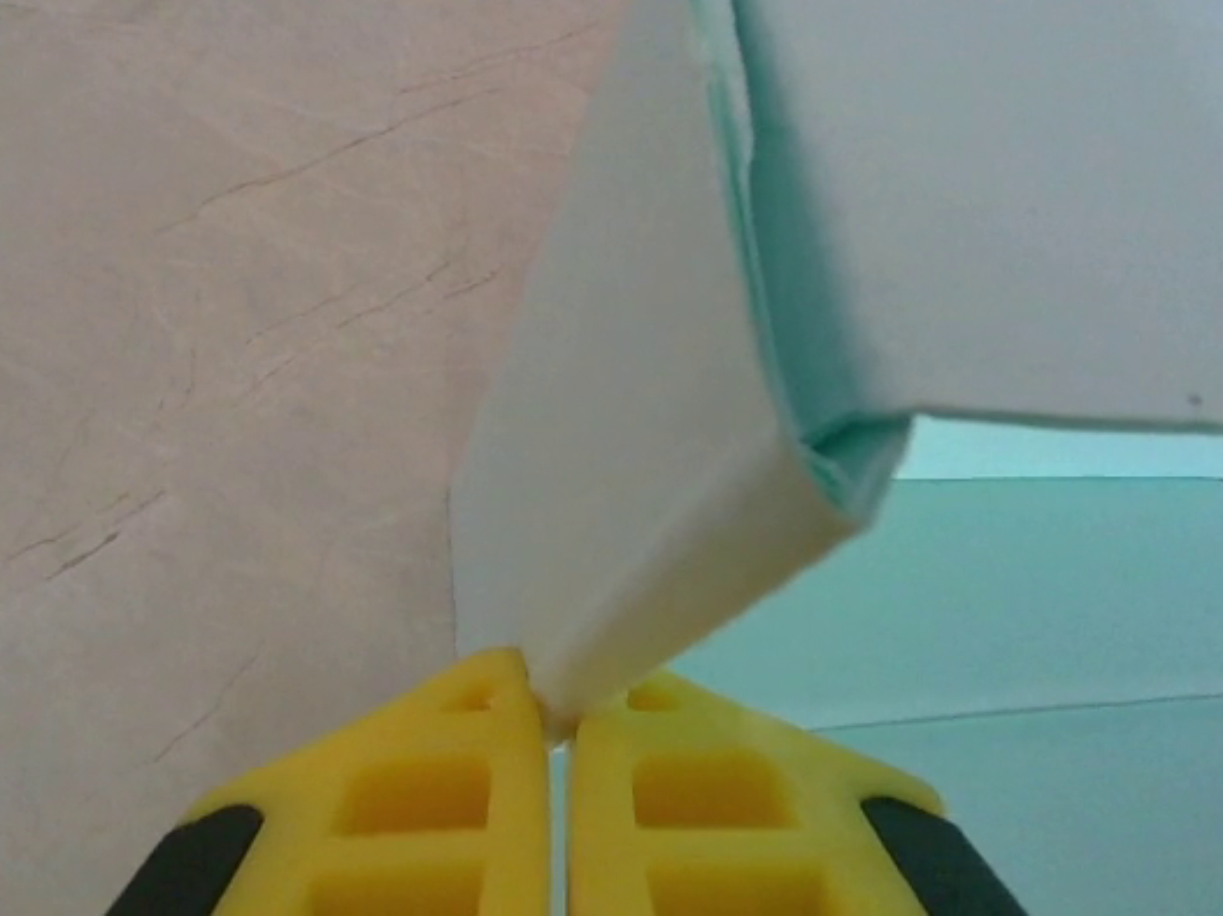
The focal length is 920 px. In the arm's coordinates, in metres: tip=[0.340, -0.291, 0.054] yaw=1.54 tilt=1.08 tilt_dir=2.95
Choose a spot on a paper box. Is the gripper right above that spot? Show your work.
Paper box: pixel (921, 159)
Spot straight below the gripper: (557, 706)
Error right in the image: about 0.004 m
Error up in the image: about 0.016 m
Image right, in the arm's axes = (cos(yaw), sin(yaw)) = (cos(1.54), sin(1.54)) = (0.031, 1.000)
Image up, in the arm's axes = (-sin(yaw), cos(yaw)) = (-1.000, 0.031)
Move = error right * image right + error up * image up = 0.004 * (0.031, 1.000) + 0.016 * (-1.000, 0.031) = (-0.016, 0.004) m
New position = tip + move = (0.340, -0.291) + (-0.016, 0.004) = (0.324, -0.287) m
Length of the move = sqrt((-0.016)^2 + 0.004^2) = 0.016 m
Lined up (within 0.02 m)? 0.016 < 0.02, so yes
